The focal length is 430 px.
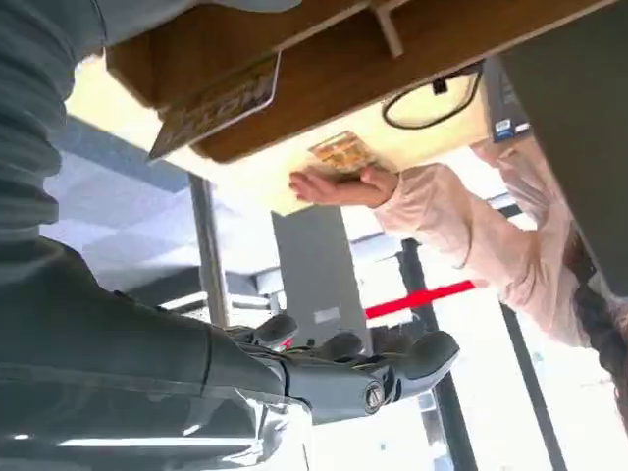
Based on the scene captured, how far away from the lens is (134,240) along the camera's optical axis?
7.887 feet

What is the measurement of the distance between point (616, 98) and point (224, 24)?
0.658 ft

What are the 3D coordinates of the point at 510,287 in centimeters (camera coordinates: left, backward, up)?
(-32.6, -68.1, -8.7)

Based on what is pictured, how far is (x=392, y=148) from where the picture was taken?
1.657ft

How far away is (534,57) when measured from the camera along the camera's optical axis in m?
0.252

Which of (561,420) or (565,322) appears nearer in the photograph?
(565,322)

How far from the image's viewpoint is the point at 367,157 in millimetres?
509

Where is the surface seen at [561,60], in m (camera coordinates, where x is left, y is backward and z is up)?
(-0.148, -0.242, 0.104)

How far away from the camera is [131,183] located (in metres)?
1.852

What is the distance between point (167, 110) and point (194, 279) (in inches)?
117.99

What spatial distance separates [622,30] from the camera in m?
0.233

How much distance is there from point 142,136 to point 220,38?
0.793ft

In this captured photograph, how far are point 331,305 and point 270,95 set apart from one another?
3.124 ft

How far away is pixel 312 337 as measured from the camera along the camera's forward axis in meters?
1.050

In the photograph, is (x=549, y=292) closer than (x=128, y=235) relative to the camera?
Yes

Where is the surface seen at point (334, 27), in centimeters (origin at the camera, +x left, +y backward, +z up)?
(-0.9, -18.2, 8.9)

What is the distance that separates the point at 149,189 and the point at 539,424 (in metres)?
2.721

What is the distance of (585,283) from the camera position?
687 mm

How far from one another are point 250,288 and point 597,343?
2959 mm

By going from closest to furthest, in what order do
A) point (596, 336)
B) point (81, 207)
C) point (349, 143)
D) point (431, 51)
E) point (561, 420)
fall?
point (431, 51) → point (349, 143) → point (596, 336) → point (81, 207) → point (561, 420)

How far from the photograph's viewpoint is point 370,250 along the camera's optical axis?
3297 mm

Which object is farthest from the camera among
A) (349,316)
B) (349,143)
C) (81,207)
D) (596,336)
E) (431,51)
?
(81,207)
